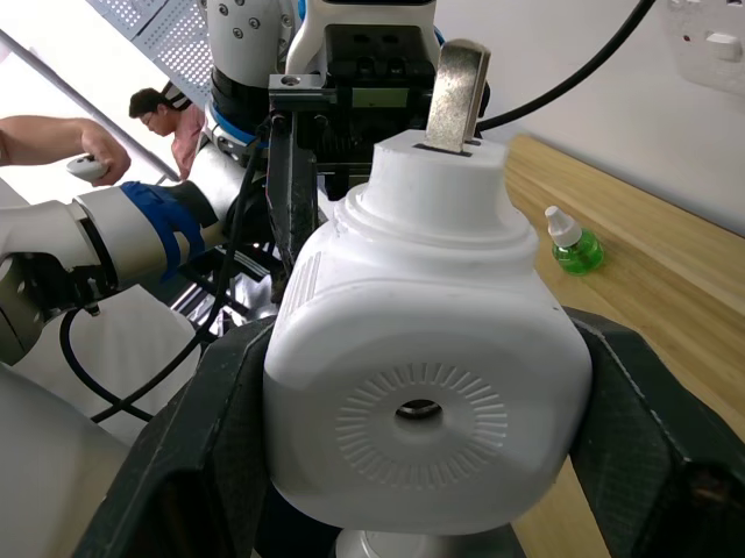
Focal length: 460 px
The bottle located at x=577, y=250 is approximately 0.04 m in width.
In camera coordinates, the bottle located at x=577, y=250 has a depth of 0.47 m.
